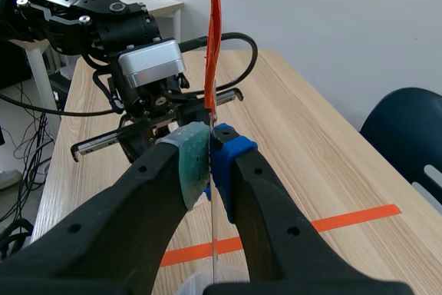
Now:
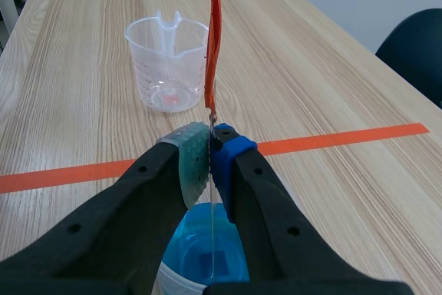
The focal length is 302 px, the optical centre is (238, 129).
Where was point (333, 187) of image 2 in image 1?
hidden
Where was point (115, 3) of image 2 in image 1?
hidden
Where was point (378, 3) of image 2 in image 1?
[368, 69]
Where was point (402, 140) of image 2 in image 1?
[377, 223]
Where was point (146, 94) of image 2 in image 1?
hidden
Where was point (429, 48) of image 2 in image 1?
[408, 123]
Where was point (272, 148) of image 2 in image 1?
hidden
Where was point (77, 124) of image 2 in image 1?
hidden
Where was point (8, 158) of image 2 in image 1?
hidden
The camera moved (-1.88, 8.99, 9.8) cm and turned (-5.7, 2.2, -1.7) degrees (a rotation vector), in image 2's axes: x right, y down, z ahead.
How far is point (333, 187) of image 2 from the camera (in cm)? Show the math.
Same point in image 1: hidden, so can't triangulate
Estimated depth ≈ 31.2 cm
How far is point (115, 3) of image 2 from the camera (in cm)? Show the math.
Same point in image 1: hidden, so can't triangulate
Estimated depth ≈ 57.6 cm
